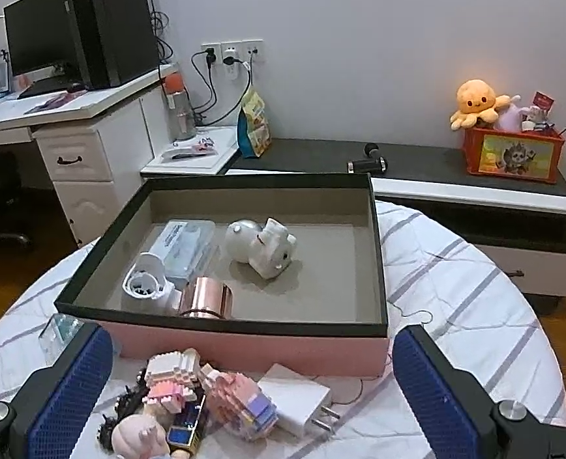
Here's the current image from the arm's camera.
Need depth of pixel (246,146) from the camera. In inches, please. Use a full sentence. Measured from the camera, pixel (246,146) is 54.4 in away.
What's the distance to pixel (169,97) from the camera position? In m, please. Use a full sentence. The z-distance from the camera to pixel (169,97) is 1.411 m.
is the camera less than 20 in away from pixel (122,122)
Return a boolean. false
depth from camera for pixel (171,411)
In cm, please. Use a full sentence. The z-distance from the camera to pixel (171,411) is 25.7 cm.
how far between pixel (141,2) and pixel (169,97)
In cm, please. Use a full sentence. The direct distance between pixel (141,2) and pixel (169,97) works out to 39.0 cm.
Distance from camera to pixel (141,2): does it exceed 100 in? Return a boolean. false
